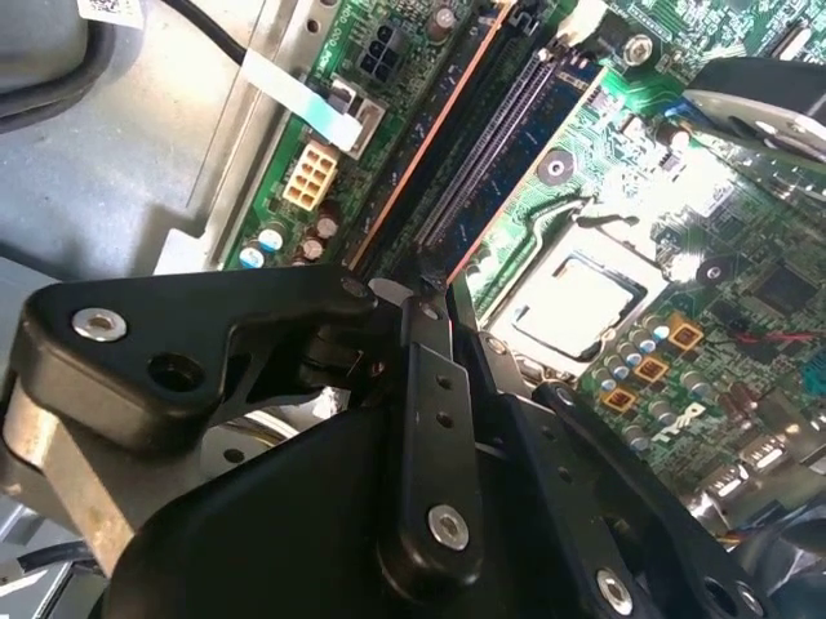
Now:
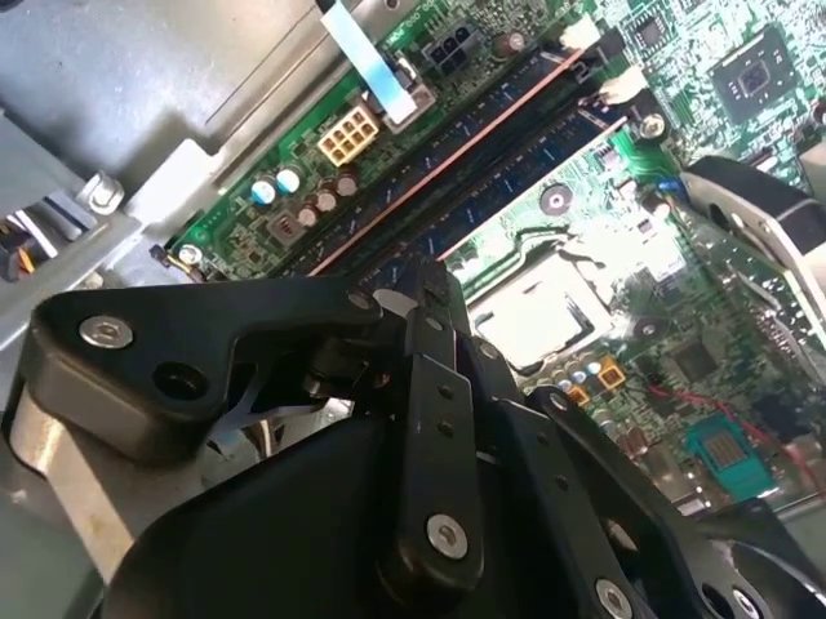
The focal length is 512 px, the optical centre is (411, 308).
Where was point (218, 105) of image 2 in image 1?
[192, 185]
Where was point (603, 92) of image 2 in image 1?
[560, 35]
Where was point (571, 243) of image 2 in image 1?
[588, 207]
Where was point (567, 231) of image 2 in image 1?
[580, 196]
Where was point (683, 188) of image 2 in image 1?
[694, 108]
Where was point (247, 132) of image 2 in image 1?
[225, 202]
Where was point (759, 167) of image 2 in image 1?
[787, 49]
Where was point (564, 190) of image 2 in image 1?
[561, 153]
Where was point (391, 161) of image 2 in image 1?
[367, 186]
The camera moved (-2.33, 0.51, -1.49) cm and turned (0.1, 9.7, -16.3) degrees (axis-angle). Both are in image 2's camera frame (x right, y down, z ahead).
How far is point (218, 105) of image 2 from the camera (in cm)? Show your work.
Match in image 1: (192, 185)
Lens distortion: small
Without the rotation = (192, 185) rotated by (-0.1, -9.7, 16.3) degrees = (131, 101)
Disparity in x = 131 − 218 = -87 px
Pixels from centre = 131 − 411 = -280 px
Depth = (focal length × move right − pixels from centre × move ahead) / disparity = (512 × (-2.33) − (-280) × (-1.49)) / (-87) = (-1192.96 − 417.2) / (-87) = -1610.16 / (-87) = 18.5 cm
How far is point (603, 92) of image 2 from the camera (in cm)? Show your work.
Match in image 1: (560, 35)
Lens distortion: small
Without the rotation = (560, 35) rotated by (-0.1, -9.7, 16.3) degrees = (537, 87)
Disparity in x = 537 − 603 = -66 px
Pixels from centre = 537 − 411 = 126 px
Depth = (focal length × move right − pixels from centre × move ahead) / disparity = (512 × (-2.33) − 126 × (-1.49)) / (-66) = (-1192.96 − (-187.74)) / (-66) = -1005.22 / (-66) = 15.2 cm
